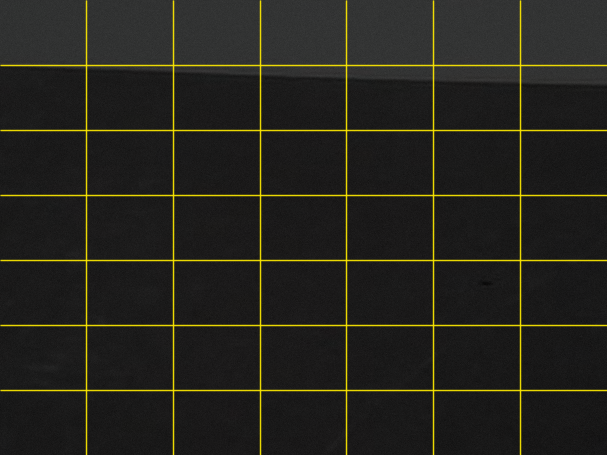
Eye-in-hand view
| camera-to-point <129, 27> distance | 71.5 centimetres |
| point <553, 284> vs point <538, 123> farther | point <538, 123> |
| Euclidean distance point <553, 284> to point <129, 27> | 37.9 centimetres |
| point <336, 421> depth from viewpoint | 36.2 centimetres |
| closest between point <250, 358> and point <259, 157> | point <250, 358> |
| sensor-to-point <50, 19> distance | 71.4 centimetres |
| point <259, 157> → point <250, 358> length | 20.9 centimetres |
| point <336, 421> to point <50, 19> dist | 45.2 centimetres |
